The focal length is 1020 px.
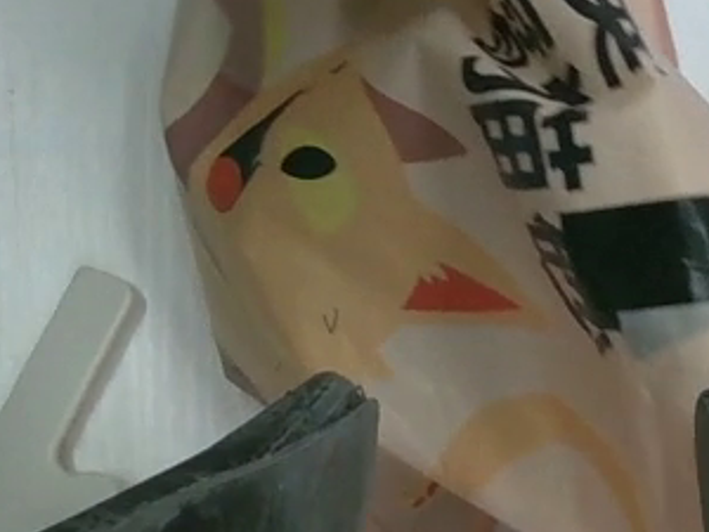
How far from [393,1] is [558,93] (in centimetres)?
5.8

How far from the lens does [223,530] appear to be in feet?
0.31

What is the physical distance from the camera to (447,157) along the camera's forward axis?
0.20 meters

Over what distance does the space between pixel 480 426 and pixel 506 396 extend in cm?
1.1

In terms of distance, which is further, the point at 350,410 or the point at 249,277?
the point at 249,277

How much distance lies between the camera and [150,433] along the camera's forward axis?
31.9 centimetres

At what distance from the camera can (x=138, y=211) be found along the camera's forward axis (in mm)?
329

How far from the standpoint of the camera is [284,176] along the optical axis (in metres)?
0.23

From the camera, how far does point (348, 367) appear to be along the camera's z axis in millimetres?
227

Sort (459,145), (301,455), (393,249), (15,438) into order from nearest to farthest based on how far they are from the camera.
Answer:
(301,455) < (459,145) < (393,249) < (15,438)

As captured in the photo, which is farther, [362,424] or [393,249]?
[393,249]

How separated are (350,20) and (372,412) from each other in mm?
110

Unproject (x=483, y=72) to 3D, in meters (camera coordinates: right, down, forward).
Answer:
(0.024, -0.035, 0.184)

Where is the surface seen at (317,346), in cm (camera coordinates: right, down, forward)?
(-0.7, 1.8, 22.9)

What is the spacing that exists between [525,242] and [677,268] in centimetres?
3.3

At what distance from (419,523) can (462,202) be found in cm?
14.8

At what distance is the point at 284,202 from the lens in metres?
0.23

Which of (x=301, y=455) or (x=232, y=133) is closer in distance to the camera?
(x=301, y=455)

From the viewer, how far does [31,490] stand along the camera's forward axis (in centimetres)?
30.5

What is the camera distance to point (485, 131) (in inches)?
7.24

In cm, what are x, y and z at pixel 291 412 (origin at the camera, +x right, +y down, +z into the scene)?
(-0.7, 1.9, 13.4)

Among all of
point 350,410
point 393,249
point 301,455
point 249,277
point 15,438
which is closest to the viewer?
point 301,455

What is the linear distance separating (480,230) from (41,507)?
0.17 metres
